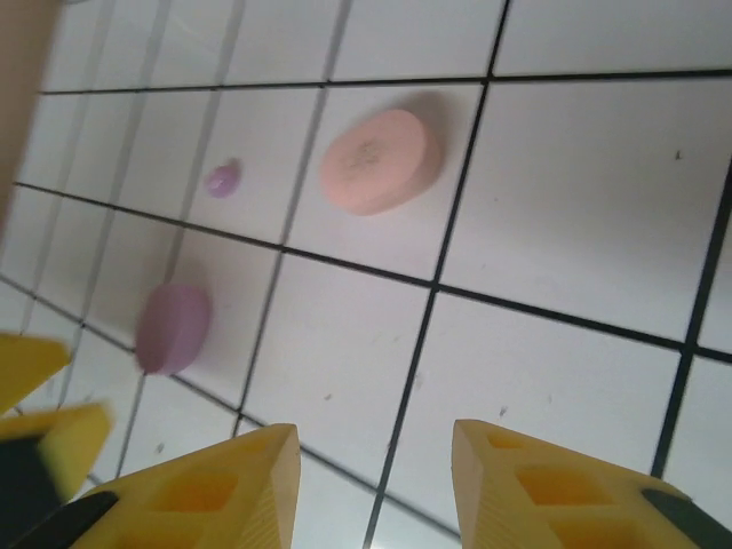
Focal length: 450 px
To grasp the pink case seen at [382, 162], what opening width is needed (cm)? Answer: 5.7
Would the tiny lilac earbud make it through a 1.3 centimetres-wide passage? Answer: No.
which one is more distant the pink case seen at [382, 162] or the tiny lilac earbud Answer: tiny lilac earbud
